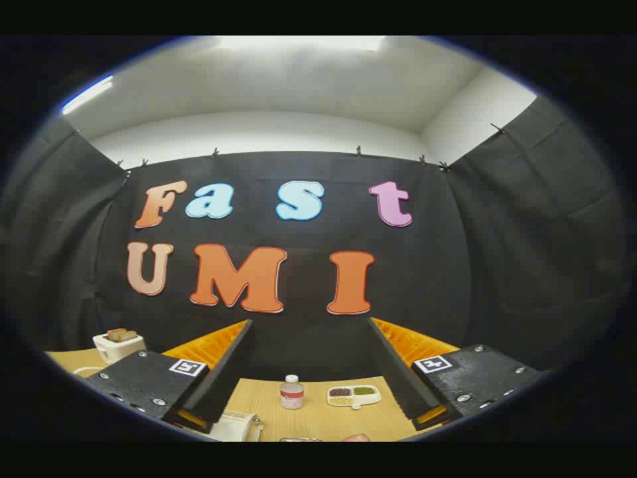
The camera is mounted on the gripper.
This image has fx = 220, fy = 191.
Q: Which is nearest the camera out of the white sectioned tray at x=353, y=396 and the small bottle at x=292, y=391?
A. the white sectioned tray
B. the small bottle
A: B
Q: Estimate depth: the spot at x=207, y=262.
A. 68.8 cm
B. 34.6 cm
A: A
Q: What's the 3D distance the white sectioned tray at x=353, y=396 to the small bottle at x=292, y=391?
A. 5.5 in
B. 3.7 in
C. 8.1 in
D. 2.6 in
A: C
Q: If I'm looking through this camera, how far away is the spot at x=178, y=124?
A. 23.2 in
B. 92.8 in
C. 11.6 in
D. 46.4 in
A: D
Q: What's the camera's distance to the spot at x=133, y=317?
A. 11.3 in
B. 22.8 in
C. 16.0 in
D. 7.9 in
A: B
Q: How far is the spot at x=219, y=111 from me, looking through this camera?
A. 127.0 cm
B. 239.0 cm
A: A
